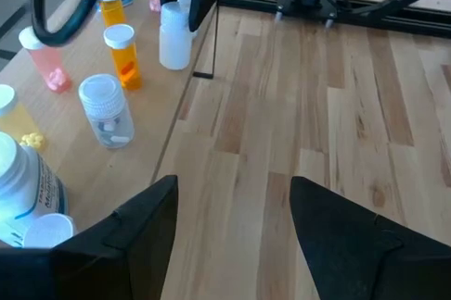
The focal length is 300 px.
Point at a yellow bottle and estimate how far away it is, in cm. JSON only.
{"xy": [119, 33], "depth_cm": 27.3}
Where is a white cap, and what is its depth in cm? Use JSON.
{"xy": [53, 229], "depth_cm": 16.6}
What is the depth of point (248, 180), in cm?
42.2
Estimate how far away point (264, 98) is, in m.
0.51
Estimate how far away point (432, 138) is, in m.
0.47
